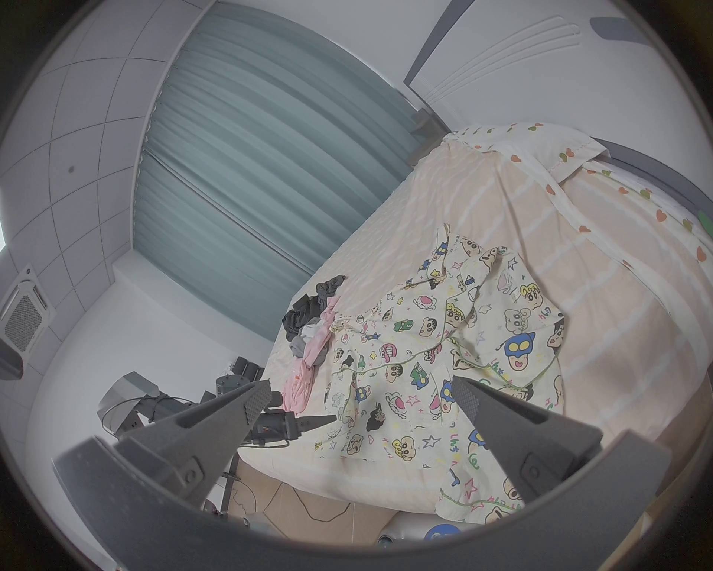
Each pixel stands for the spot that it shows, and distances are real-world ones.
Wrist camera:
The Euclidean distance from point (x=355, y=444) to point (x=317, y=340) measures 401 mm.
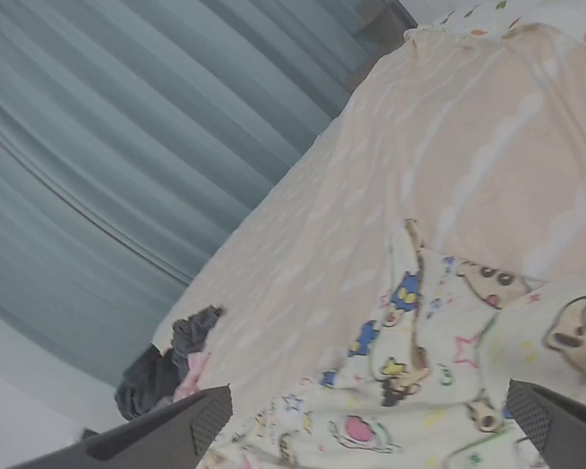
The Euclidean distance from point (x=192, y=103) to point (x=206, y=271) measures 758 mm.
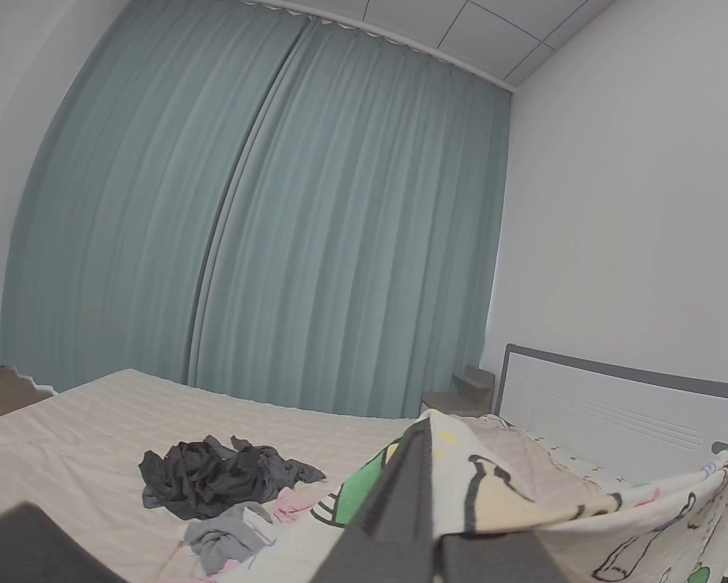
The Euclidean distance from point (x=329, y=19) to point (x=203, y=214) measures 1667 mm.
